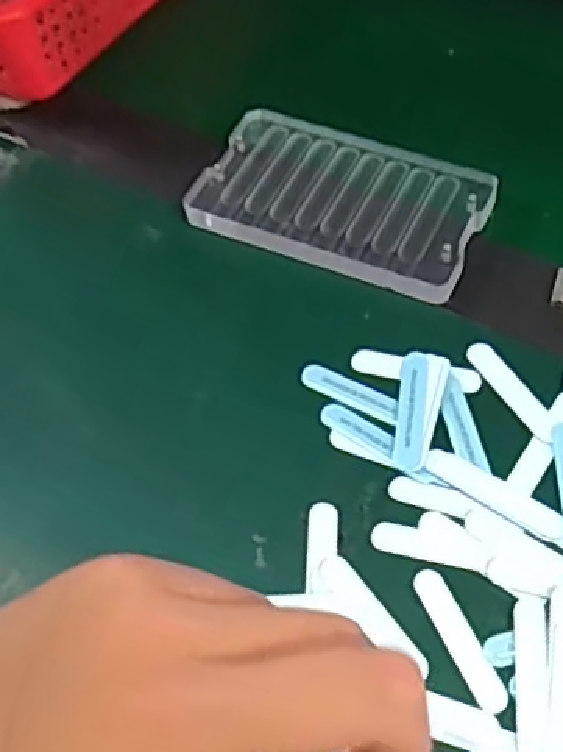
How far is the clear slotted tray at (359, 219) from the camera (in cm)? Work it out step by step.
Endpoints: (196, 177), (464, 264)
Actual size ~ 12.4 cm
Apparent size = sqrt((464 - 196)**2 + (264 - 177)**2) = 282 px
Focal length ~ 870 px
Depth = focal length * actual size / apparent size = 870 * 12.4 / 282 = 38.3 cm
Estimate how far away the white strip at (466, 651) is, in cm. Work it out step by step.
Endpoints: (421, 570), (501, 713)
Actual size ~ 5.4 cm
Apparent size = sqrt((501 - 421)**2 + (713 - 570)**2) = 164 px
Depth = focal length * actual size / apparent size = 870 * 5.4 / 164 = 28.6 cm
